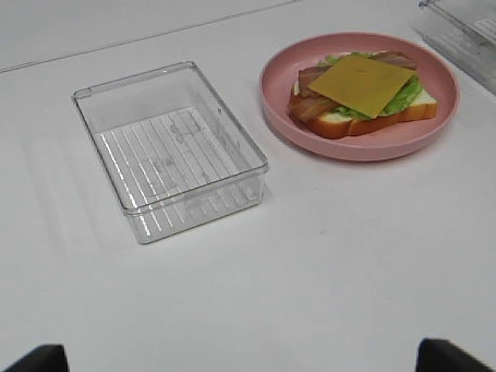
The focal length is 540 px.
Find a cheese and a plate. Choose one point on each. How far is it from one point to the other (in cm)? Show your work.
Cheese: pixel (362, 84), depth: about 56.0 cm
Plate: pixel (402, 139), depth: about 54.9 cm
Offset in the image plane: about 7.0 cm
Depth offset = 56.0 - 54.9 = 1.1 cm
Distance = sqrt(offset in the image plane^2 + depth offset^2) = sqrt(7.0^2 + 1.1^2) = 7.1 cm
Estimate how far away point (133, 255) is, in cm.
46.8
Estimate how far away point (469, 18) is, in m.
0.71
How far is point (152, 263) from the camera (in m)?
0.46
